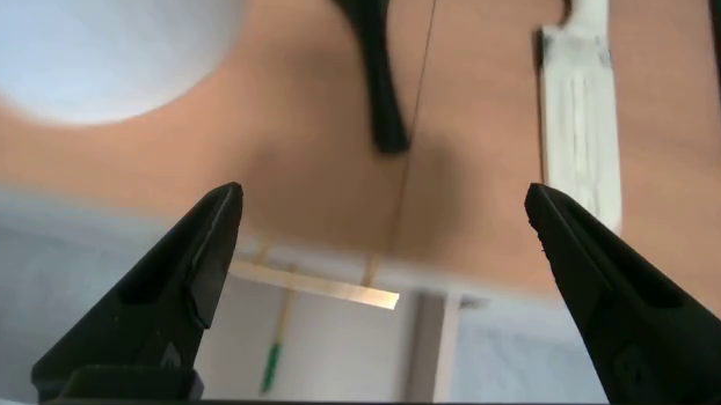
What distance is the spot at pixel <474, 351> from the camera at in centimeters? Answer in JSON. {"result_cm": 94.0}
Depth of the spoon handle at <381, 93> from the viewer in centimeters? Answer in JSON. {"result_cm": 22.7}
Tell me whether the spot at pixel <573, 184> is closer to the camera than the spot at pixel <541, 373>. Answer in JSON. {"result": true}
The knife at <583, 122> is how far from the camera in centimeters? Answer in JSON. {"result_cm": 23.9}
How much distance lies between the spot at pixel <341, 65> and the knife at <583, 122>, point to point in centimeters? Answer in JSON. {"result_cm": 15.8}
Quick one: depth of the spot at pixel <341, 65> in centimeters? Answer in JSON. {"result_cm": 24.3}
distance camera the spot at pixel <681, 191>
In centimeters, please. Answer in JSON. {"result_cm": 24.6}
